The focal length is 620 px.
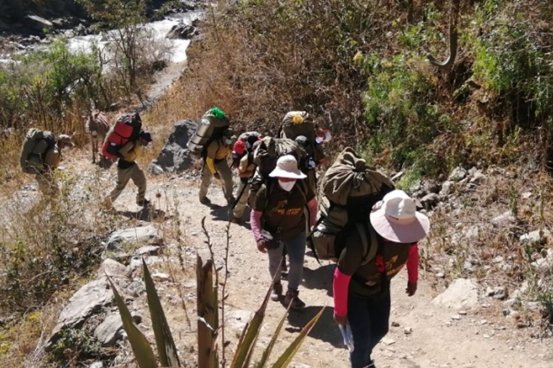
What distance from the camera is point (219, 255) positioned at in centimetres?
687

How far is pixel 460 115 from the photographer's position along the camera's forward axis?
7.87 metres

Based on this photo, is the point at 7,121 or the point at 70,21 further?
the point at 70,21

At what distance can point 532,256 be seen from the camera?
5500 millimetres

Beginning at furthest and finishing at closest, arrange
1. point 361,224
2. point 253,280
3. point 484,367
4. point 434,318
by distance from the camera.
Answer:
point 253,280, point 434,318, point 484,367, point 361,224

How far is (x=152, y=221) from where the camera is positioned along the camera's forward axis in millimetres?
7887

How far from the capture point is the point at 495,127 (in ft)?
23.8

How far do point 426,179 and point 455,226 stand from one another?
118 centimetres

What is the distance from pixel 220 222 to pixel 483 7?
13.9 ft

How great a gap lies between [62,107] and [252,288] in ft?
33.9

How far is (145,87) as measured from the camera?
17.0 metres

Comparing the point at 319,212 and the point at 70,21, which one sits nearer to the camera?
the point at 319,212

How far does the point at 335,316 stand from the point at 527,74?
4.13m

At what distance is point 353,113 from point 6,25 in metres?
32.6

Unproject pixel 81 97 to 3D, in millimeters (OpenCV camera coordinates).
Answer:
(-4816, -2137, 15481)

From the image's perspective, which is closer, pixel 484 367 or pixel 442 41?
pixel 484 367

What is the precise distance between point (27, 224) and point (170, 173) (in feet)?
13.4

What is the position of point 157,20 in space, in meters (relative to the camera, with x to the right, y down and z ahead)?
(-6.64, -9.14, 34.64)

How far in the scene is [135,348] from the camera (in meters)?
2.46

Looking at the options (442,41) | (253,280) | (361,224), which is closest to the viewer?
(361,224)

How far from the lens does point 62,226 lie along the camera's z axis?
6.56 meters

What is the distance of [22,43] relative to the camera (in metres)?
33.7

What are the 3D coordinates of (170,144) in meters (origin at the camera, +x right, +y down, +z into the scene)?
(-1.82, -0.68, 10.72)
